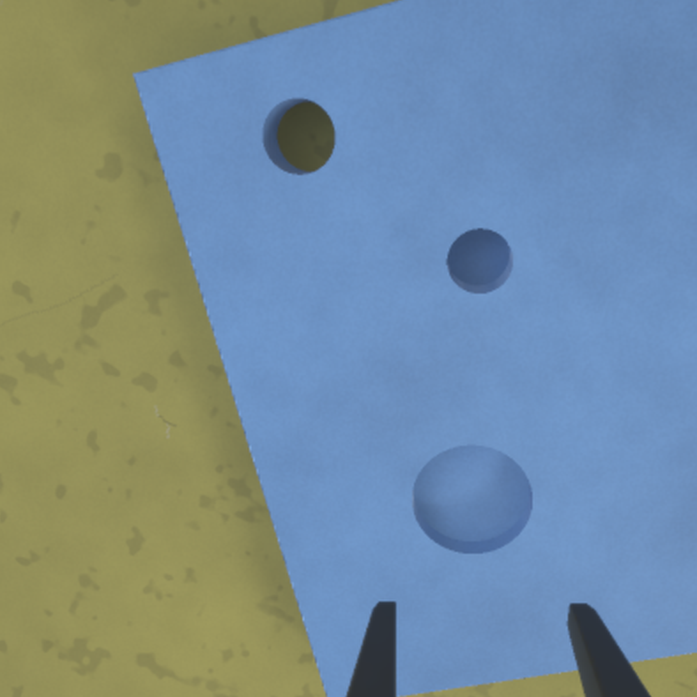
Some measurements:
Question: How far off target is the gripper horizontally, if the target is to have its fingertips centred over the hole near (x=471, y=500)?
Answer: 24 mm

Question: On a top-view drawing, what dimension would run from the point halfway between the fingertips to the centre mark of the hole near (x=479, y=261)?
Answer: 31 mm

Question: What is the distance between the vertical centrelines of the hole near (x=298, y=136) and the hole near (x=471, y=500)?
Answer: 88 mm

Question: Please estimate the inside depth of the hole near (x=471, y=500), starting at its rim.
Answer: 5 mm

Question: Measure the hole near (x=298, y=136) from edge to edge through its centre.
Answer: 15 mm

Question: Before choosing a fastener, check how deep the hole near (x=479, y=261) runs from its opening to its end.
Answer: 9 mm

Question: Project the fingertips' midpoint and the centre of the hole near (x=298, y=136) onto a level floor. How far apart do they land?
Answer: 66 mm

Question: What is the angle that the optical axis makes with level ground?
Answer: 72°

